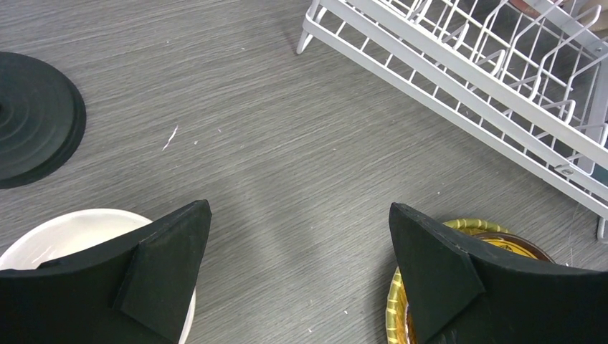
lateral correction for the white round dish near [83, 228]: Left by 13.7 cm
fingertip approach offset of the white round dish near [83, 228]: 1.6 cm
